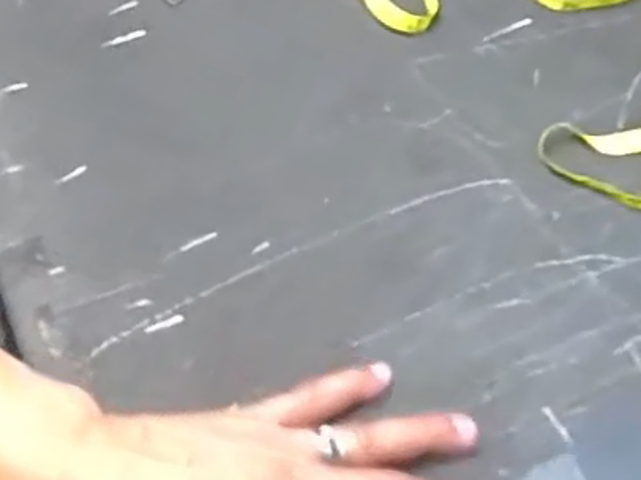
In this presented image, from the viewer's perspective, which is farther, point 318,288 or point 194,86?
point 194,86

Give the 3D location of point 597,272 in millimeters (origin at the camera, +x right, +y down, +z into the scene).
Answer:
(142, 17, 469)

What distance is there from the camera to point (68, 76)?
56.8cm

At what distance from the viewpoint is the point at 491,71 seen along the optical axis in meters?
0.561

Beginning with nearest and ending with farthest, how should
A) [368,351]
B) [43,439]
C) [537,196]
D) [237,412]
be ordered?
1. [43,439]
2. [237,412]
3. [368,351]
4. [537,196]

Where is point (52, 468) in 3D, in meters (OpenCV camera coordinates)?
(-0.097, 0.083, 0.339)

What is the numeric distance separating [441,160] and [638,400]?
173mm

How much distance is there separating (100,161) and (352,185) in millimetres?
145

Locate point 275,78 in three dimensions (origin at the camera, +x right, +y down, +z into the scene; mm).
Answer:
(-28, -100, 571)

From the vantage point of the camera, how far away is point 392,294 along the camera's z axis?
1.513ft

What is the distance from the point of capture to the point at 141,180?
1.714ft

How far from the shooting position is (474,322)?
1.476 ft

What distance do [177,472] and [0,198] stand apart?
227mm

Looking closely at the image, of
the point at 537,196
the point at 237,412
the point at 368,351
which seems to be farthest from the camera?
the point at 537,196

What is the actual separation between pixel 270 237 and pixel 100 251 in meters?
0.089

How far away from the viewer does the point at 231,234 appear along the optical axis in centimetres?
49.1

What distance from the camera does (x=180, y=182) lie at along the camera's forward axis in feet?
1.719

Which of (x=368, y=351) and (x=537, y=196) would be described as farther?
(x=537, y=196)

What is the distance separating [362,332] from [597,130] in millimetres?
196

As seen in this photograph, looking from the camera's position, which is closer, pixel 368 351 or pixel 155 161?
pixel 368 351

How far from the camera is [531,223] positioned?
489mm

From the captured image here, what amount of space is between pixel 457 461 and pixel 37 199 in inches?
10.38

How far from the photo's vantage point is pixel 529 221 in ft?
1.606
